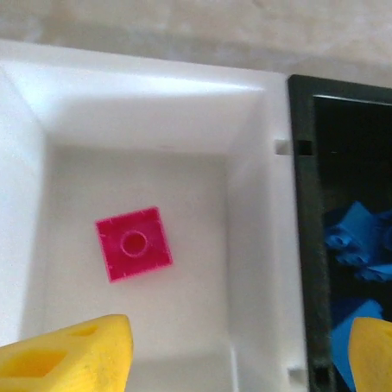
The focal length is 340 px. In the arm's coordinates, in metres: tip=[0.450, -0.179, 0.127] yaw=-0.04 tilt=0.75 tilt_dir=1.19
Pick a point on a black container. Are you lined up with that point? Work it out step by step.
Black container: pixel (301, 216)
Where the gripper would land if lowered straight down: (185, 313)
Error right in the picture: about 0.033 m
Error up in the picture: about 0.041 m
Picture right, in the arm's axes = (cos(yaw), sin(yaw)) = (cos(-0.04), sin(-0.04)) = (0.999, -0.040)
Picture up, in the arm's axes = (-sin(yaw), cos(yaw)) = (0.040, 0.999)
Move = error right * picture right + error up * picture up = 0.033 * (0.999, -0.040) + 0.041 * (0.040, 0.999) = (0.035, 0.040) m
New position = tip + move = (0.450, -0.179) + (0.035, 0.040) = (0.485, -0.139) m
Distance to move = sqrt(0.035^2 + 0.040^2) = 0.053 m
Lined up (within 0.02 m)? 0.053 >= 0.02, so no
